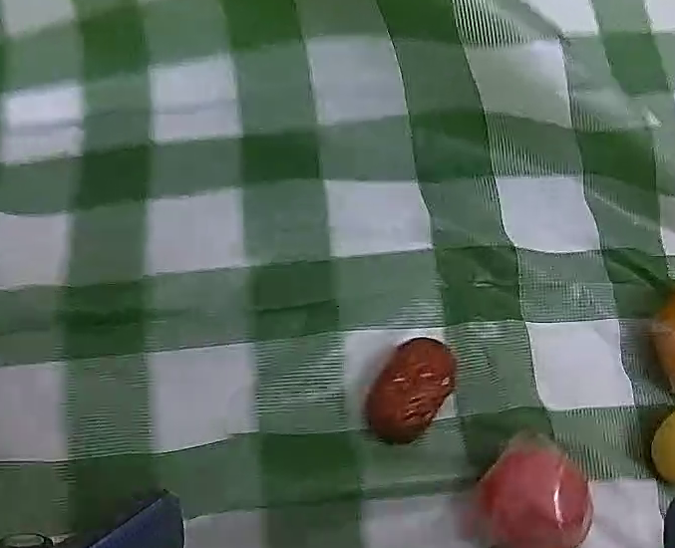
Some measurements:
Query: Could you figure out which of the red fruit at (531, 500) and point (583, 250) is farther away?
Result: Point (583, 250).
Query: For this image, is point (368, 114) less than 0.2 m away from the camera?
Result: No.
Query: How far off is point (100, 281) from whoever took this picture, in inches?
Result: 9.2 in.
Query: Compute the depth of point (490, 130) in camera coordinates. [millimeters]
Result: 249 mm.
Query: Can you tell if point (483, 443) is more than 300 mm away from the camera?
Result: No.
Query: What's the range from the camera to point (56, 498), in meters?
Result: 0.199 m.
